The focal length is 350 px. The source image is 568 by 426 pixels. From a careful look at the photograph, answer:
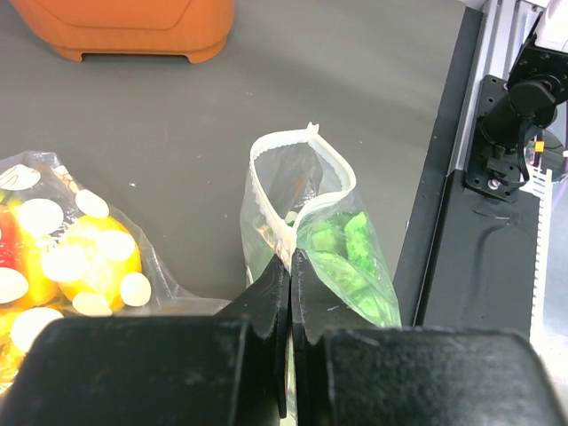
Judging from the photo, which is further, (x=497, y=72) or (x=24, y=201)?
(x=497, y=72)

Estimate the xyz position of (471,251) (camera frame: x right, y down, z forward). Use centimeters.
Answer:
(20.9, 4.3, 39.3)

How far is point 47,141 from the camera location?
37.9 centimetres

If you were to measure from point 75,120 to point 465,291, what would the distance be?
47.7 cm

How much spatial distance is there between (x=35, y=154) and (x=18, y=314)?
14.7 centimetres

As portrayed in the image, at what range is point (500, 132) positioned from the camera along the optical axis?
0.42m

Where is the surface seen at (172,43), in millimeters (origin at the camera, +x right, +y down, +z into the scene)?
(-136, -200, 403)

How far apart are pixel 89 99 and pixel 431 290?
447mm

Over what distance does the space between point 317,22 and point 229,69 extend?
15.9cm

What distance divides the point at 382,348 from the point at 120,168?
40.1 centimetres

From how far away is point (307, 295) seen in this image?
0.10 metres

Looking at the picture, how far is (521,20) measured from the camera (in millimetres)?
567

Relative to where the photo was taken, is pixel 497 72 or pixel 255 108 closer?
pixel 255 108

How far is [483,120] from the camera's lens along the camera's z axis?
0.45 metres

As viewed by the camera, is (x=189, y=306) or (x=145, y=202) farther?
(x=145, y=202)

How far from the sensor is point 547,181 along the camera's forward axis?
448 millimetres

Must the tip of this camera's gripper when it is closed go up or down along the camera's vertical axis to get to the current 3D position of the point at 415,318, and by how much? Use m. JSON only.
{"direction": "down", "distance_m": 0.092}

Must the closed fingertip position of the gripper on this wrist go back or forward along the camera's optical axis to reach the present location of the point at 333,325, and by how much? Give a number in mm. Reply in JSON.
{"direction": "back", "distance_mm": 72}

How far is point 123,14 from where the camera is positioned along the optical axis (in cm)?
35.8

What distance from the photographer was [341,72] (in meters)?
0.47

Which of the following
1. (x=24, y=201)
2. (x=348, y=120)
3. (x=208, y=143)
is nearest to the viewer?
(x=24, y=201)

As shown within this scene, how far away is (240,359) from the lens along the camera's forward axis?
3.6 centimetres

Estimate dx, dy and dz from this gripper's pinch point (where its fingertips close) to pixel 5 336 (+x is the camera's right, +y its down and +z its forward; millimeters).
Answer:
(-180, 59, 68)

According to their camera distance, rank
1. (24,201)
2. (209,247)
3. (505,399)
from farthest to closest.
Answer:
(209,247), (24,201), (505,399)

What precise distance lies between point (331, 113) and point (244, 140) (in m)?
0.12

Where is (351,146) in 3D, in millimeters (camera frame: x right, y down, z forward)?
(77, -82, 429)

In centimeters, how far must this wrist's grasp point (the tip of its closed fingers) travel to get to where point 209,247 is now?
22.6
